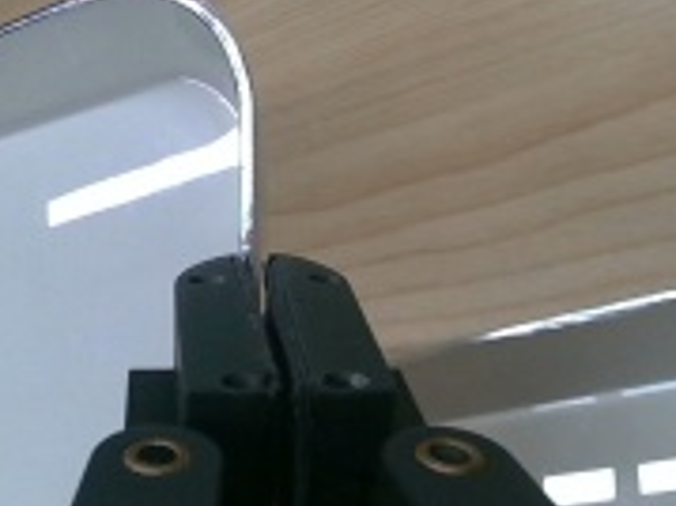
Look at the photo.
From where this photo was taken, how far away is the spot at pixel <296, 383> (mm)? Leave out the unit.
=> 78
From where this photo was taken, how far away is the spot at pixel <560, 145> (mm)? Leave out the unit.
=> 198
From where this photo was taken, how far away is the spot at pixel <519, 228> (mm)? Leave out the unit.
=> 192
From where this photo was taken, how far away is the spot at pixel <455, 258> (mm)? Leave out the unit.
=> 194
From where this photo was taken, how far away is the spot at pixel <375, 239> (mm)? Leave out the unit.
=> 206
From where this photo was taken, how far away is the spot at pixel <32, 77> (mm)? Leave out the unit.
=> 164
